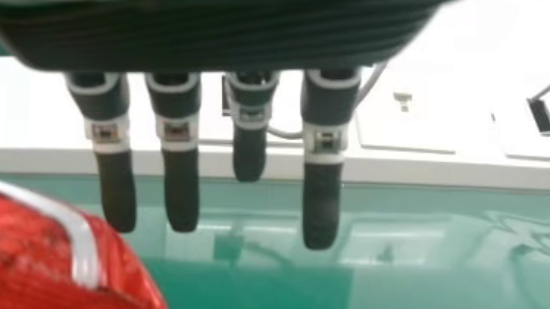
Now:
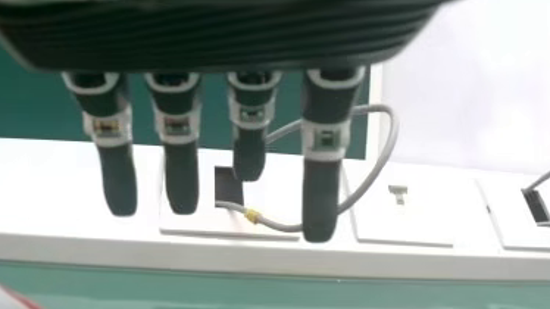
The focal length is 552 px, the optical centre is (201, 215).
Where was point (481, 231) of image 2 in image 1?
[485, 138]
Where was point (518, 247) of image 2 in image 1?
[522, 156]
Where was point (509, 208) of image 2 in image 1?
[513, 119]
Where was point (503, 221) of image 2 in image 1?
[507, 130]
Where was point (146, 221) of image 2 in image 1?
hidden
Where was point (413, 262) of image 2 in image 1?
[418, 168]
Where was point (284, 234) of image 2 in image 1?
[290, 141]
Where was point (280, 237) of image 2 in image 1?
[286, 144]
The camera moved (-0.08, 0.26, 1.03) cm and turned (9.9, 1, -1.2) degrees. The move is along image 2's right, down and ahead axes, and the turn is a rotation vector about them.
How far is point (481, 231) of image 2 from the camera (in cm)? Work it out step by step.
Match in image 1: (485, 138)
Lens distortion: too large to triangulate
Depth ≈ 44.5 cm
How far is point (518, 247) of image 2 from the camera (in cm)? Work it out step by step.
Match in image 1: (522, 156)
Lens distortion: too large to triangulate
Depth ≈ 43.9 cm
